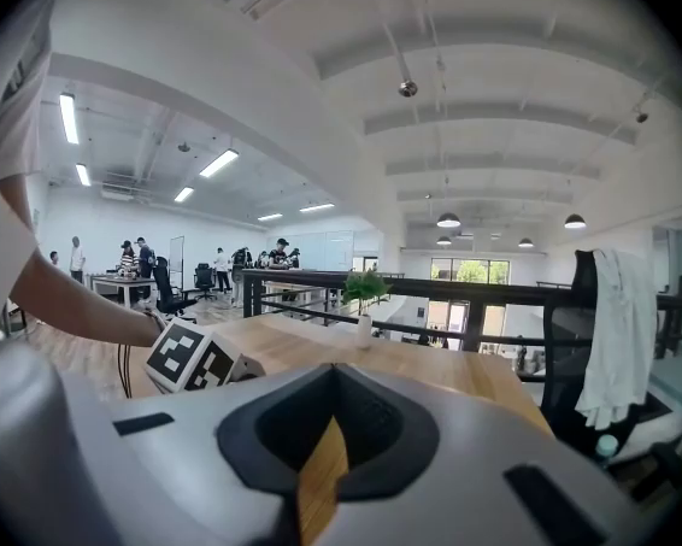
Work out how far the small potted plant located at [363, 297] is from the camera's viewpoint. (Unit: feet) Round it. Format: JSON
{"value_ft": 2}
please estimate depth for point [194, 223]
(Unit: feet) Round it. Format: JSON
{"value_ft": 14}
Determine whether point [190, 138] is positioned at a distance of less than 4 ft from the camera. Format: JSON
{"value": false}
Tell me the distance from the viewpoint to point [323, 130]. (Unit: feet) Round it. Format: JSON
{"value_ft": 7}
